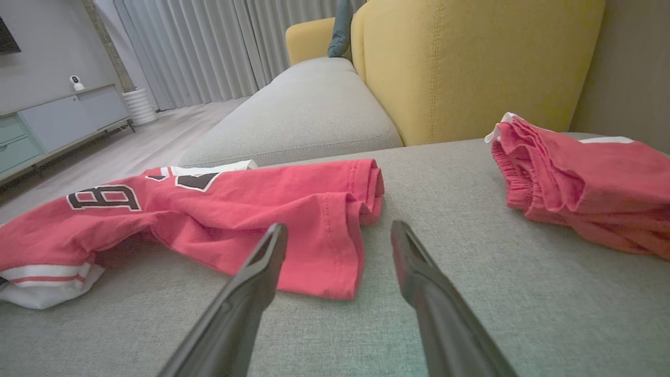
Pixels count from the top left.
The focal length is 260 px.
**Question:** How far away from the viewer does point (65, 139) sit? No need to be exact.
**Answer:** Roughly 77 inches from the viewpoint.

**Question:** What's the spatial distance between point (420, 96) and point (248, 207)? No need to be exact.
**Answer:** I get 17 inches.

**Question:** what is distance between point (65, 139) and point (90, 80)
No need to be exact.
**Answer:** I get 42 inches.

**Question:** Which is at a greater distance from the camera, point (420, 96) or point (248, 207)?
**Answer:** Point (420, 96) is farther.

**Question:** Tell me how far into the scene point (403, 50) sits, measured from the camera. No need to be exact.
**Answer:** 22 inches.

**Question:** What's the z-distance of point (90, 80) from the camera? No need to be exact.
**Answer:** Approximately 101 inches.

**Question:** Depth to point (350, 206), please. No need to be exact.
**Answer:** Point (350, 206) sits about 7 inches away.

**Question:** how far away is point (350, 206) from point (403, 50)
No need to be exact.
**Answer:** Roughly 21 inches.

